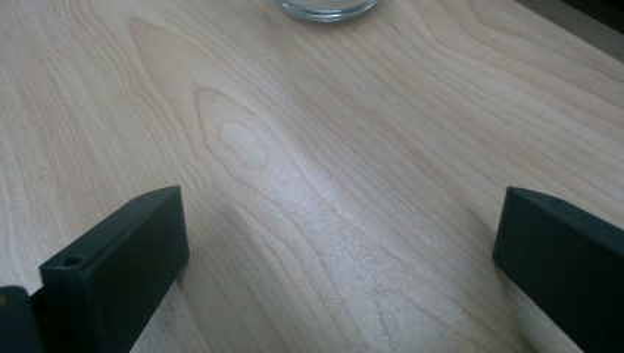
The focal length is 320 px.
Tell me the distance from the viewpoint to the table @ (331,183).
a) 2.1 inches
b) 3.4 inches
b
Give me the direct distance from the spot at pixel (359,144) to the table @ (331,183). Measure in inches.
0.6 inches
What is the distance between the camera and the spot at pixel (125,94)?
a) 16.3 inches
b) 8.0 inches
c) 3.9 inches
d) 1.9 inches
c
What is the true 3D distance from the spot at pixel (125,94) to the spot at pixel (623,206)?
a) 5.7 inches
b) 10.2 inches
a
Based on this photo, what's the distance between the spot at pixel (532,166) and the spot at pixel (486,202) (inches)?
0.7 inches
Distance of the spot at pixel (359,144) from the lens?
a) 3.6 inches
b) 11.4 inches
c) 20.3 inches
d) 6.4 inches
a
